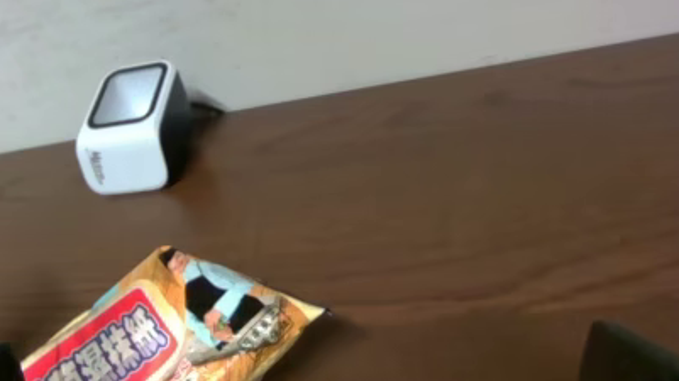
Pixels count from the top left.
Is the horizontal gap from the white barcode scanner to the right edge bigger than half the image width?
yes
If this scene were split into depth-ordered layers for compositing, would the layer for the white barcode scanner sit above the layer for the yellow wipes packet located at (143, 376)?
no
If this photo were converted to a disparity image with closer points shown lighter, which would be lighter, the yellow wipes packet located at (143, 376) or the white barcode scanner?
the yellow wipes packet
